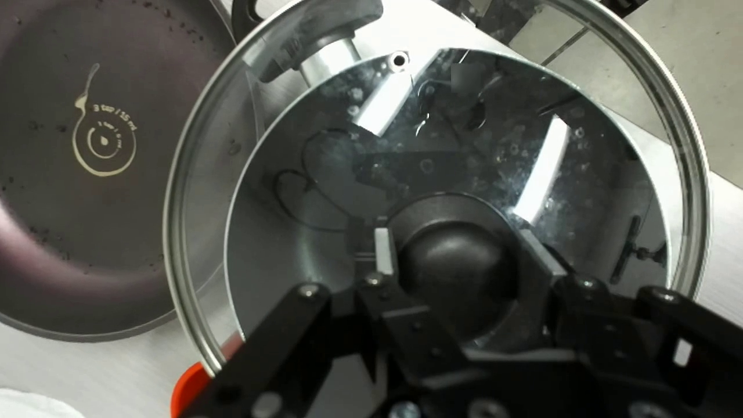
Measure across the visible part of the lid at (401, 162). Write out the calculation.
Real span ≈ 24.8 cm
Edge pixels: (166, 202), (691, 115)
Span in pixels = √((691 − 166)² + (202 − 115)²) = 532 px
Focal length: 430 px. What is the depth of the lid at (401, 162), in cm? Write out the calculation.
Distance = focal length × real span ÷ span in pixels = 430 × 24.8 ÷ 532 = 20.0 cm
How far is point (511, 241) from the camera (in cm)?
16.1
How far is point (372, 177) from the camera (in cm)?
20.1
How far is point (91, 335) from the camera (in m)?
0.326
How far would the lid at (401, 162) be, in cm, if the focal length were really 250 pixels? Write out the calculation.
Distance = focal length × real span ÷ span in pixels = 250 × 24.8 ÷ 532 = 11.7 cm
